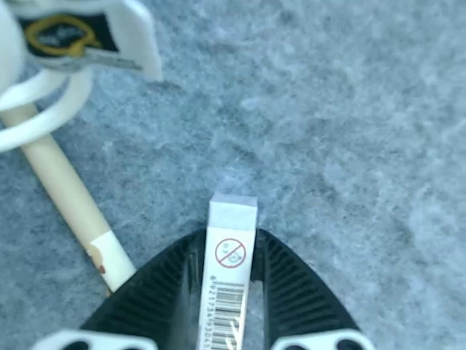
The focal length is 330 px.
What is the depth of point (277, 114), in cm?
11.3
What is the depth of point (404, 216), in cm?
11.9
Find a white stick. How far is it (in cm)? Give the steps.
Location: (231, 234)
Opposite edges: (202, 271), (250, 275)
Span in the image = √((250 - 202)² + (275 - 271)²) = 48 px
Actual span ≈ 1.5 cm
Distance = focal length × actual span / span in the image = 330 × 1.5 / 48 = 10.3 cm
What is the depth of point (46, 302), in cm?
12.7
